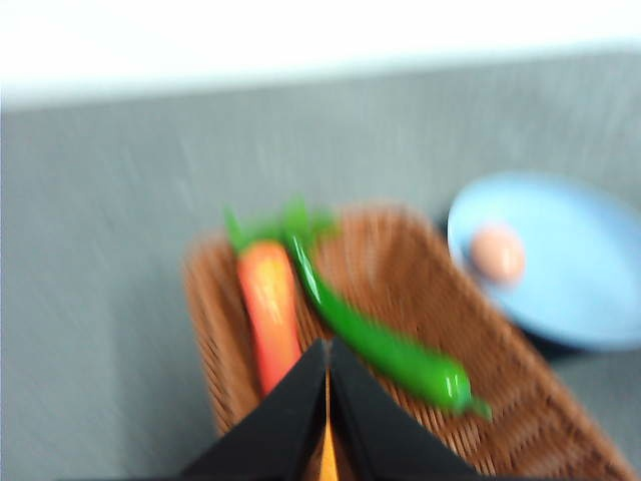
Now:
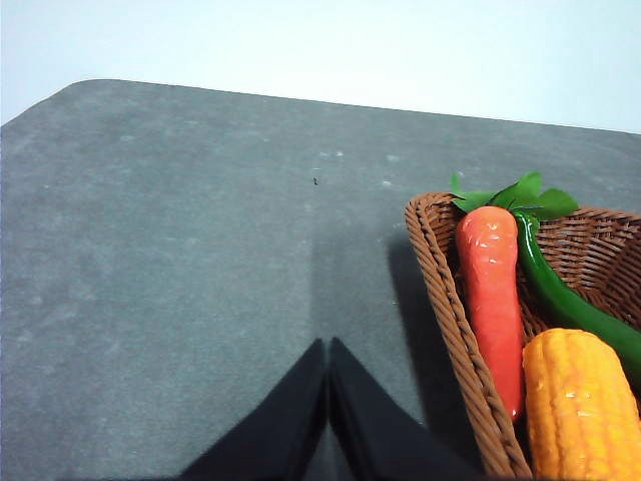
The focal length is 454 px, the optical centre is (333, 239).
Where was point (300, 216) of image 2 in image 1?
[91, 271]
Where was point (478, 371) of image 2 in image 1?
hidden
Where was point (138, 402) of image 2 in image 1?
out of view
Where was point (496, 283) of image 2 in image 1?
[273, 332]
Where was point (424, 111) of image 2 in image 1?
[226, 81]
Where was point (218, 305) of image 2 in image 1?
[7, 421]
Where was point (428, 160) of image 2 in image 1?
[230, 153]
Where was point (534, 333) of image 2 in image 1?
hidden
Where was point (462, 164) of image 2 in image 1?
[266, 149]
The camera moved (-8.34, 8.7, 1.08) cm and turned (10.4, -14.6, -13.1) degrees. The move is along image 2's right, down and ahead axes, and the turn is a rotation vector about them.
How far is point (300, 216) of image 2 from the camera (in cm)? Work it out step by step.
In image 1: (91, 271)
Lens distortion: small
Corrected for the turn = (91, 271) rotated by (-10.4, 14.6, 13.1) degrees = (211, 309)
Disparity in y = 309 − 216 = 93 px
Pixels from centre = 309 − 239 = 70 px
Depth = (focal length × move down − pixels from centre × move ahead) ÷ disparity = (454 × 8.7 − 70 × 1.08) ÷ 93 = (3949.8 − 75.6) ÷ 93 = 3874.2 ÷ 93 = 41.7 cm
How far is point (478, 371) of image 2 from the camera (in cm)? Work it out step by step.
In image 1: hidden, so can't triangulate
Estimated depth ≈ 19.8 cm
